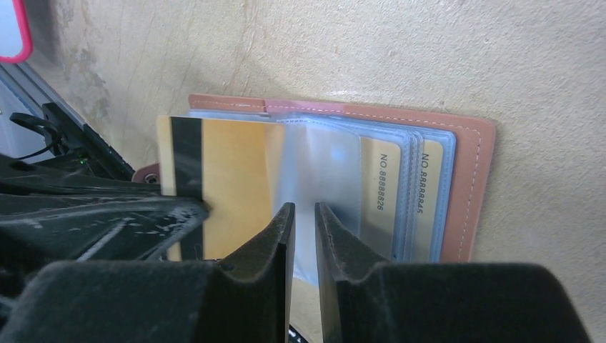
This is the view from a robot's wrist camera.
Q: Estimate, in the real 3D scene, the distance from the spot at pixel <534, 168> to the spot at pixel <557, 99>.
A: Estimated: 0.022m.
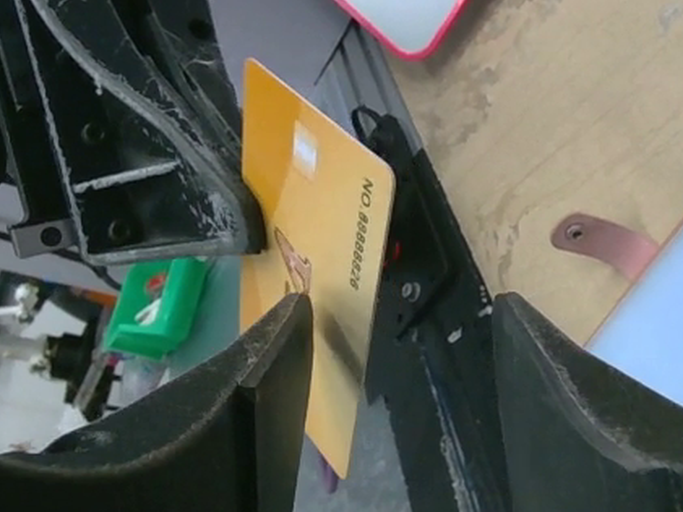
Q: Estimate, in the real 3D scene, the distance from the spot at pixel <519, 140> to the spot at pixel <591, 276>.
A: Estimated: 0.118m.
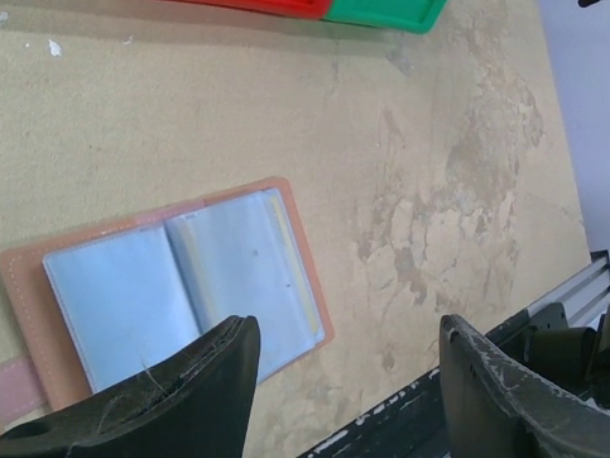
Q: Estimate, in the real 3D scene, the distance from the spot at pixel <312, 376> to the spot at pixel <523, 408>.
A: Estimated: 0.259m.
